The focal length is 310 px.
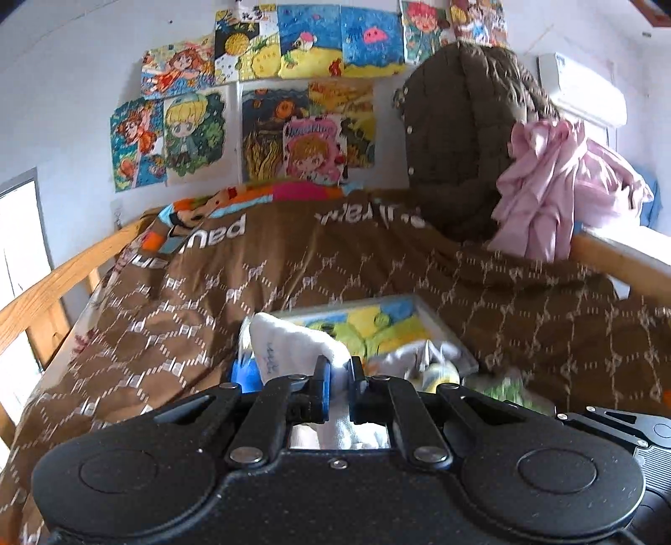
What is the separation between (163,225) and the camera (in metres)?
0.89

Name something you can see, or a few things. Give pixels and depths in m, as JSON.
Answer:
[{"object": "grey-white cloth", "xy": [296, 342], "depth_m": 0.155}, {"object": "brown padded jacket", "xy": [457, 138], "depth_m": 0.795}, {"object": "yellow-cuffed sock", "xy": [440, 375], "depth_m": 0.381}, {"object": "shallow grey tray", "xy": [440, 323], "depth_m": 0.545}]

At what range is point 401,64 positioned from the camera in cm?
102.4

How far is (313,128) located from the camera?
1.08 m

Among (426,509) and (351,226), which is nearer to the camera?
(426,509)

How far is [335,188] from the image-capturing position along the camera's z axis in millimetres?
880

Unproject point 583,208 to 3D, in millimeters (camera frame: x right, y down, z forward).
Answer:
(540, -179, 521)

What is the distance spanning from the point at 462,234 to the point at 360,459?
0.89 metres

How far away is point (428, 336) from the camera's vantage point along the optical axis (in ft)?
1.84

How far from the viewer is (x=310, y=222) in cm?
76.7

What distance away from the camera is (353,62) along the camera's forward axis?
998 mm

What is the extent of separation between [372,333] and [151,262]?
1.980ft

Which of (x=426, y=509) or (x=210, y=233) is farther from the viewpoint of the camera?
(x=210, y=233)

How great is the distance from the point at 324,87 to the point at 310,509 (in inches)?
50.40

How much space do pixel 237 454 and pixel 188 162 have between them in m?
1.24

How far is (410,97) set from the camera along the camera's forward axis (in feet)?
2.82

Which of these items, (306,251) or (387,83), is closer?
(306,251)

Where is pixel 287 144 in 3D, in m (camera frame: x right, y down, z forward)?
(-0.196, -0.550, 1.086)
